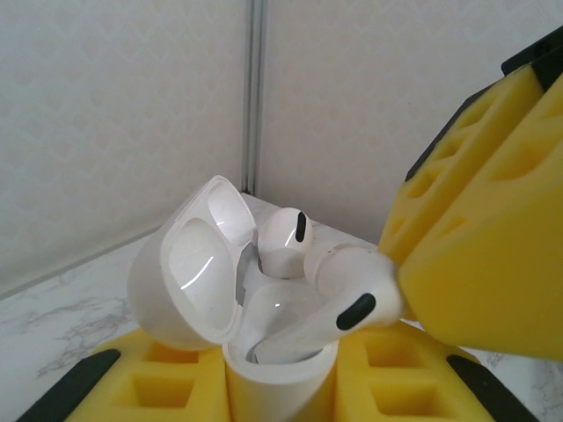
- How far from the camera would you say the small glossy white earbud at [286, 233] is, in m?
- approximately 0.089 m
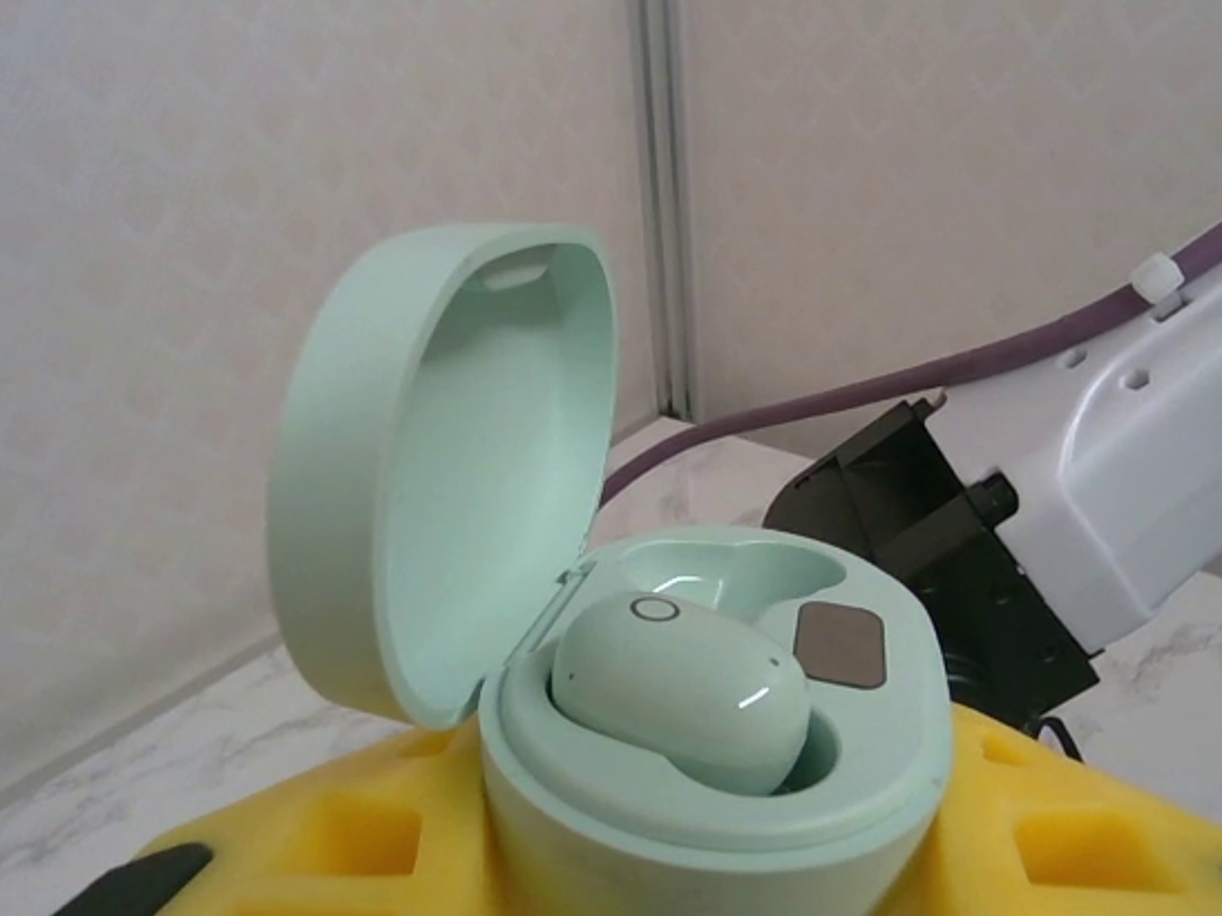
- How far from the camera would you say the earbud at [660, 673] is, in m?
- approximately 0.065 m
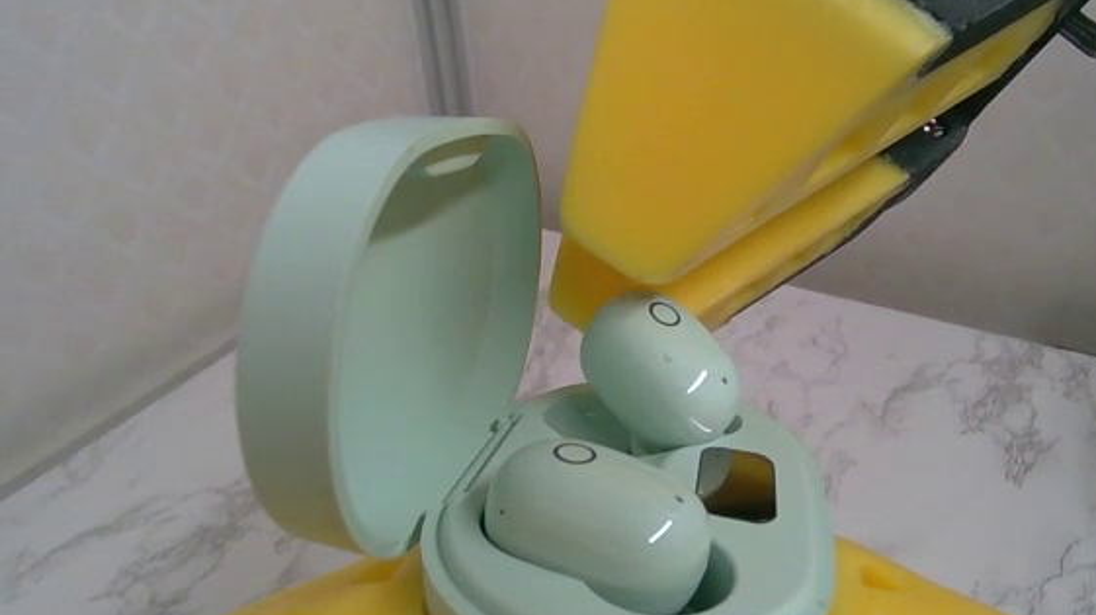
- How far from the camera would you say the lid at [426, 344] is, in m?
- approximately 0.102 m
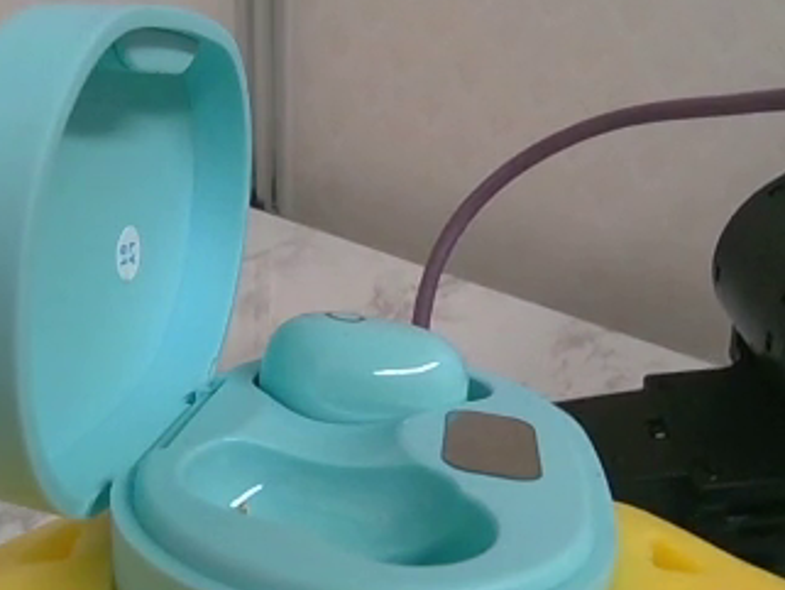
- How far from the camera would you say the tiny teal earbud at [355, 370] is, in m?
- approximately 0.092 m
